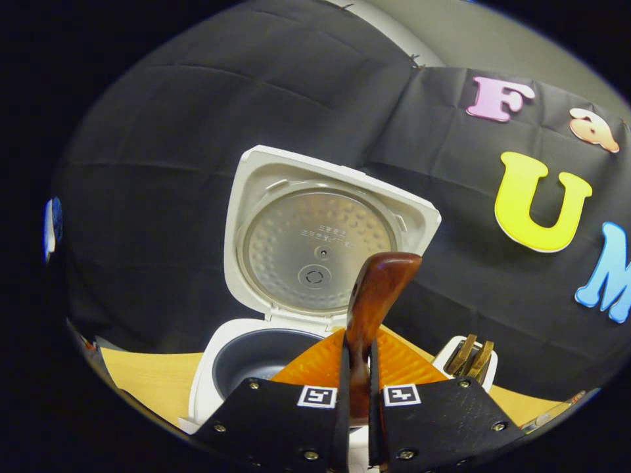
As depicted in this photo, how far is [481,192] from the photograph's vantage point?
0.53 meters

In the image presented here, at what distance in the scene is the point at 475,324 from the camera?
0.48m

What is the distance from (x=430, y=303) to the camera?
0.61 metres

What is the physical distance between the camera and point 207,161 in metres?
0.70

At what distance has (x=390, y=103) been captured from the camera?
93.7 cm

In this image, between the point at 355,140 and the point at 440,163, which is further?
the point at 355,140

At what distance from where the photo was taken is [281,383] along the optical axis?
0.07 m

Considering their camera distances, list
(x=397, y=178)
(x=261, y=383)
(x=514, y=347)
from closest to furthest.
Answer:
(x=261, y=383) < (x=514, y=347) < (x=397, y=178)

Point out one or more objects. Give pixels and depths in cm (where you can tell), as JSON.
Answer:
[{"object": "open white rice cooker", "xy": [252, 358]}, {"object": "dark wooden spoon", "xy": [372, 309], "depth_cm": 9.4}]

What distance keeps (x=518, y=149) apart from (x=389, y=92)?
834 millimetres

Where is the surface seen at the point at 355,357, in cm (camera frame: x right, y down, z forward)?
(1.9, 7.8, 10.0)

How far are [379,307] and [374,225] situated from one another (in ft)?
0.51

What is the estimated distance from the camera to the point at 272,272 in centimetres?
25.4

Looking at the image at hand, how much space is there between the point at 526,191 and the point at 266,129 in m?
0.99

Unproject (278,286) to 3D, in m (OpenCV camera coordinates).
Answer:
(-0.050, 0.072, 0.263)

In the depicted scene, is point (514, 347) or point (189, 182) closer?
point (514, 347)

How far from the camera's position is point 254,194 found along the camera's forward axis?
0.21m

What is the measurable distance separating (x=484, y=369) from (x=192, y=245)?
40.66 inches
